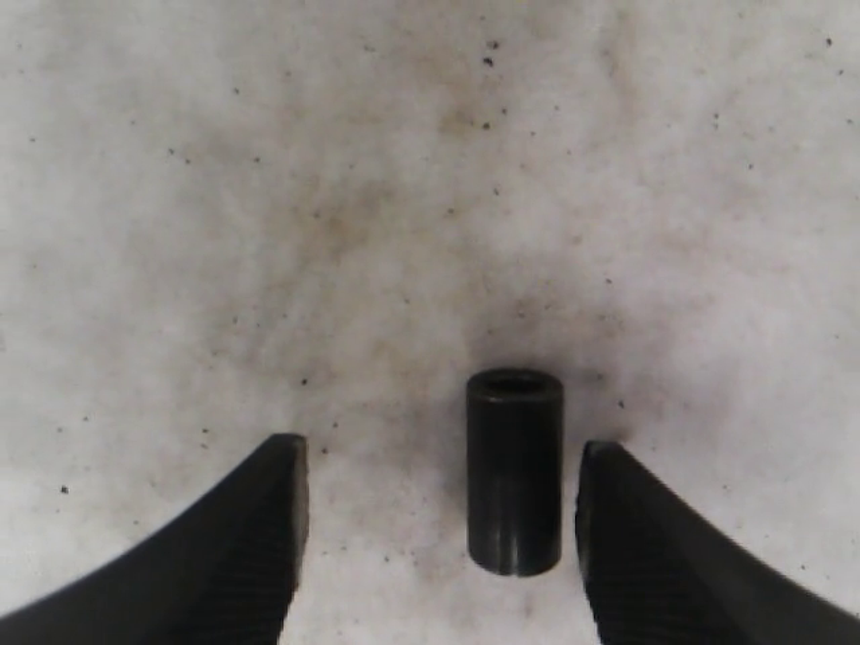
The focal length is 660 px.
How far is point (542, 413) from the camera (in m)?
0.119
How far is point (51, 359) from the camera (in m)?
0.130
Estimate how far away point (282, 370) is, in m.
0.130
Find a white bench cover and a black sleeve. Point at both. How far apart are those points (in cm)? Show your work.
White bench cover: pixel (203, 200), depth ≈ 12.3 cm
Black sleeve: pixel (513, 470), depth ≈ 11.9 cm
Gap in the image plane ≈ 7.5 cm
Depth gap = 12.3 − 11.9 = 0.4 cm
Straight-line distance = √(gap in the image plane² + depth gap²) = √(7.5² + 0.4²) = 7.5 cm
